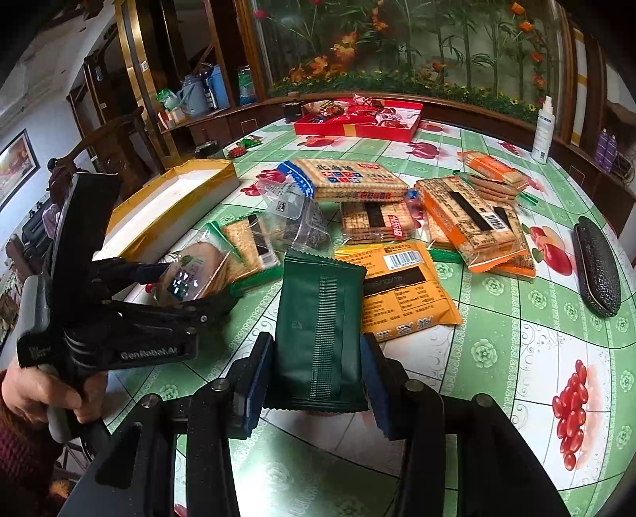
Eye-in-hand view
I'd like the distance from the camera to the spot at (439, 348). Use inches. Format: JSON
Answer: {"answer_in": 5.9}
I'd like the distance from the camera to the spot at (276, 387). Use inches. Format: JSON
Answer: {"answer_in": 4.2}
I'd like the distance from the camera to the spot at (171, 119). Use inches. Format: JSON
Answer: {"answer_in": 57.0}
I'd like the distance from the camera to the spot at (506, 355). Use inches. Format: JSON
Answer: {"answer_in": 5.2}
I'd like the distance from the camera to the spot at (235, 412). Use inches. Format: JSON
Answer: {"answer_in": 2.7}
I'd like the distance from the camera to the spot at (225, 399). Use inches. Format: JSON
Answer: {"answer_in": 2.8}
